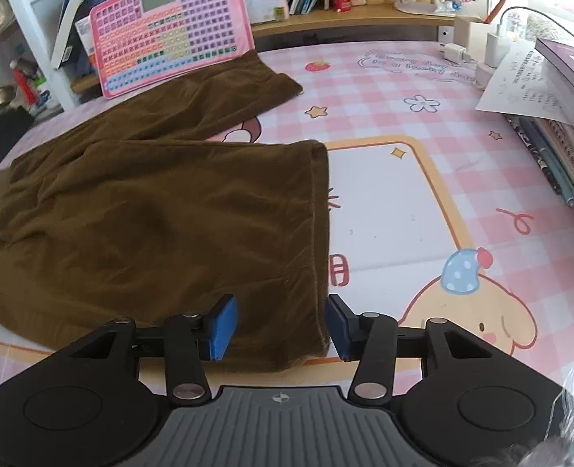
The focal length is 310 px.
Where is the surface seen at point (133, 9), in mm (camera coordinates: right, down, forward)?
(-288, -424, 417)

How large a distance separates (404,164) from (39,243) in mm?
375

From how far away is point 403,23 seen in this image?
0.450 m

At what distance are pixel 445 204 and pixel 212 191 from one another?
7.47 inches

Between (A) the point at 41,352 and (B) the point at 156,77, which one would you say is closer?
(A) the point at 41,352

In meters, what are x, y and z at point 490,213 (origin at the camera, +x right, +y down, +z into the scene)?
(0.162, -0.015, 0.207)

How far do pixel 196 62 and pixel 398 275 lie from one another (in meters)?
0.494

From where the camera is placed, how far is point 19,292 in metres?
0.209

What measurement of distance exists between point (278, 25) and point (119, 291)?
20.01 inches

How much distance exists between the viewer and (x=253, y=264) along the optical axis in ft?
0.654

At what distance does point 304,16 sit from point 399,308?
555mm

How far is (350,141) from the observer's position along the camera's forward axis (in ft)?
0.927

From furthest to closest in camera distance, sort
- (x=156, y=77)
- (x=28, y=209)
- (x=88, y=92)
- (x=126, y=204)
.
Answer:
(x=88, y=92) → (x=156, y=77) → (x=28, y=209) → (x=126, y=204)

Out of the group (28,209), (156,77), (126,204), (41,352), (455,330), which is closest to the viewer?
(455,330)

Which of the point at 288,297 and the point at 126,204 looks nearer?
the point at 288,297

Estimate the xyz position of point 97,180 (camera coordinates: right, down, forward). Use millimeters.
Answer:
(-210, -58, 292)

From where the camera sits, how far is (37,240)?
10.08 inches

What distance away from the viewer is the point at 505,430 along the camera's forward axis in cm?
3.7

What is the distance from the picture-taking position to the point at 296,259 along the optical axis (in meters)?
0.197

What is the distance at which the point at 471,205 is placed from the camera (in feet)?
0.706

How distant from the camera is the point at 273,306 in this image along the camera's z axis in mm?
180

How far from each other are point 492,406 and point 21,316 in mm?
325

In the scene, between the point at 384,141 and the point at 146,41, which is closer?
the point at 384,141
